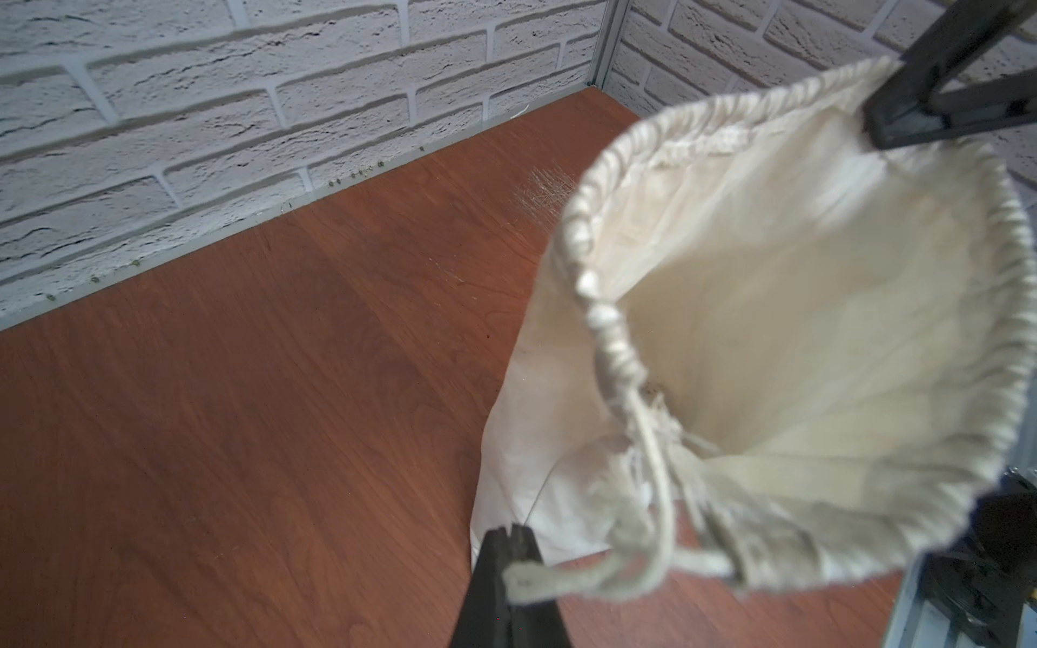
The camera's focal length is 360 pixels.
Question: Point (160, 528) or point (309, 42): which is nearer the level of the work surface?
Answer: Point (160, 528).

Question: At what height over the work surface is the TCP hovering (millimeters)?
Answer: 241 mm.

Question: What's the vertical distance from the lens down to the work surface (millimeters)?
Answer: 348 mm.

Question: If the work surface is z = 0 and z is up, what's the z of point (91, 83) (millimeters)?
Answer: 144 mm.

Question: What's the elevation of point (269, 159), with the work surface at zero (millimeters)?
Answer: 39 mm.

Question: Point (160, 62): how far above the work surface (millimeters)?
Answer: 147 mm.

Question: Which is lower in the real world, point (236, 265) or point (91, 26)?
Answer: Point (236, 265).

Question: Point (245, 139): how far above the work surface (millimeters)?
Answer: 69 mm.

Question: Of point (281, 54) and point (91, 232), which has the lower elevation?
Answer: Point (91, 232).

